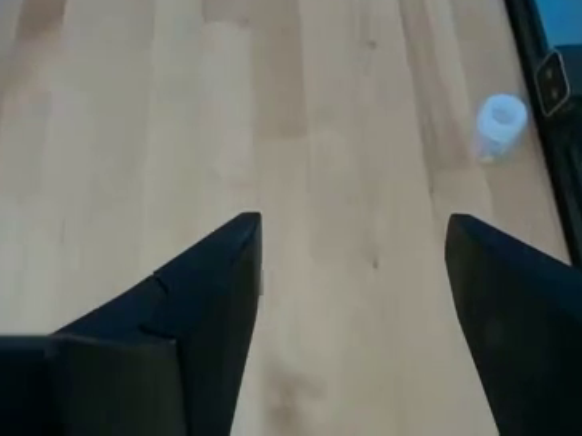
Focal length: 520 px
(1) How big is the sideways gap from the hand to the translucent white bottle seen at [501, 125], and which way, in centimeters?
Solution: right 12.7 cm
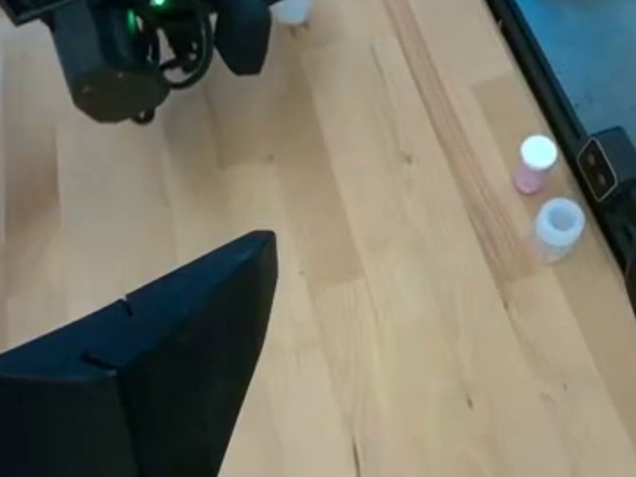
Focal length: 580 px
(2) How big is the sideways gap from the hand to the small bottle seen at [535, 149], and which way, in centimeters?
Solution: right 8.8 cm
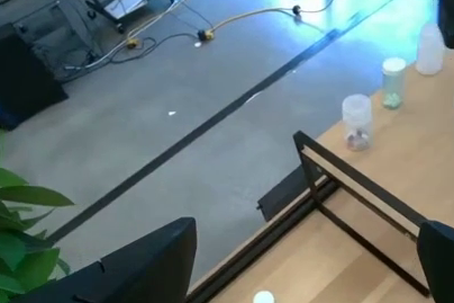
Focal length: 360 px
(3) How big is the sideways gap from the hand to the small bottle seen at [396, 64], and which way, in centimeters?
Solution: right 13.0 cm
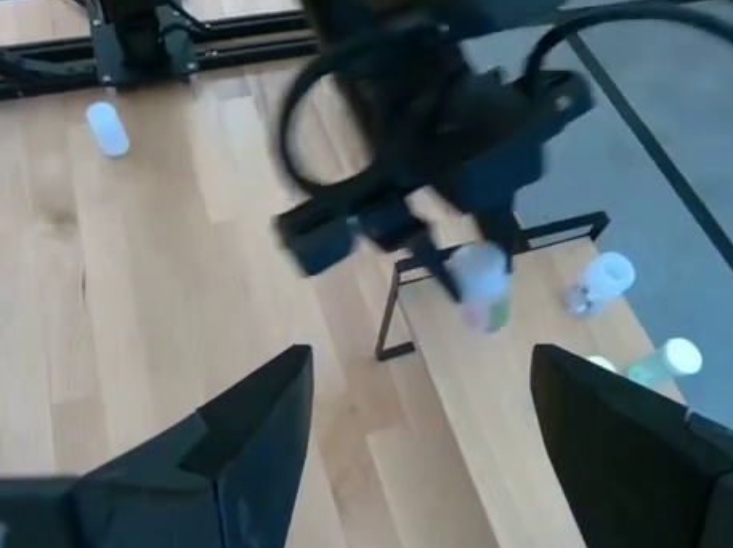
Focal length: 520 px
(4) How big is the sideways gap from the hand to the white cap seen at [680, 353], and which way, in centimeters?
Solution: right 21.3 cm
